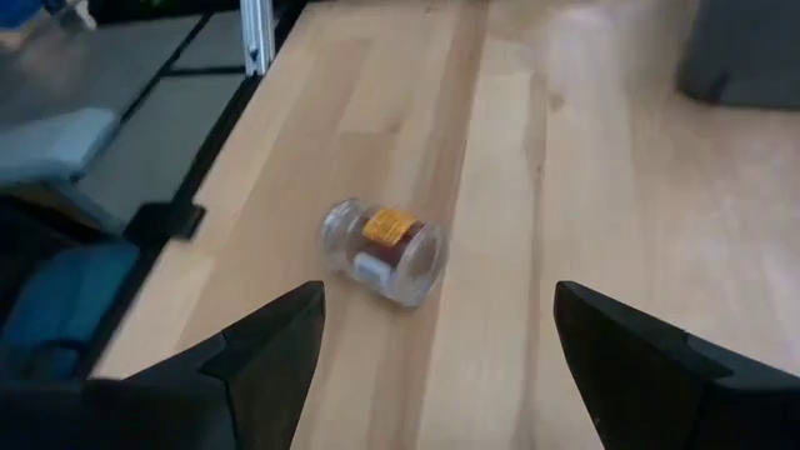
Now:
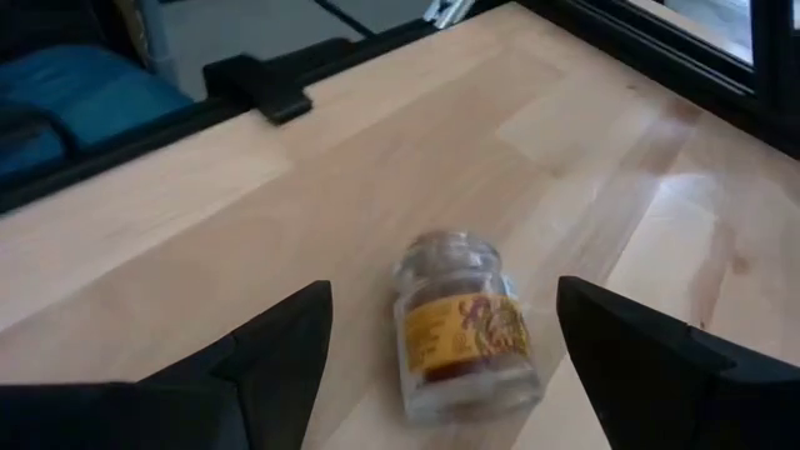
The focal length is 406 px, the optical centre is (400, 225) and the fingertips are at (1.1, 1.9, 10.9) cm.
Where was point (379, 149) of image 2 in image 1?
[265, 204]
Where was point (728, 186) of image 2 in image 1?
[530, 41]
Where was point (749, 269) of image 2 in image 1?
[564, 100]
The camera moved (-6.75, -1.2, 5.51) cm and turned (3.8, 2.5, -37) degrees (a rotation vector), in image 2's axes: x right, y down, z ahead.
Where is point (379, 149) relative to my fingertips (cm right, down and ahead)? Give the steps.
In image 1: (265, 204)
Lens distortion: small
With the camera's turn undone = (265, 204) rotated by (-3.8, -2.5, 37) degrees = (279, 146)
Parallax in x = 279 - 379 = -100 px
Pixels from centre = 279 - 400 = -121 px
Depth = (focal length * move right - pixels from centre * move ahead) / parallax = (406 * (-6.75) - (-121) * 5.51) / (-100) = (-2740.5 - (-666.71)) / (-100) = -2073.79 / (-100) = 20.7 cm
Right of the camera = (x - centre x) * depth / focal length = (379 - 400) * 20.7 / 406 = -1.1 cm
Down from the camera = (y - centre y) * depth / focal length = (149 - 225) * 20.7 / 406 = -3.9 cm
Offset = (right, down, depth) - fingertips = (-1.1, -3.9, 20.7) - (1.1, 1.9, 10.9) = (-2.2, -5.8, 9.8) cm
Between the fingers? no
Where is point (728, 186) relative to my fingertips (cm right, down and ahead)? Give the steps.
In image 1: (530, 41)
Lens distortion: small
With the camera's turn undone = (530, 41) rotated by (-3.8, -2.5, 37) degrees = (582, 178)
Parallax in x = 582 - 728 = -146 px
Pixels from centre = 582 - 400 = 182 px
Depth = (focal length * move right - pixels from centre * move ahead) / parallax = (406 * (-6.75) - 182 * 5.51) / (-146) = (-2740.5 - 1002.82) / (-146) = -3743.32 / (-146) = 25.6 cm
Right of the camera: about 20.9 cm
Down from the camera: about -2.5 cm
Offset = (right, down, depth) - fingertips = (20.9, -2.5, 25.6) - (1.1, 1.9, 10.9) = (19.8, -4.4, 14.7) cm
Between the fingers? no
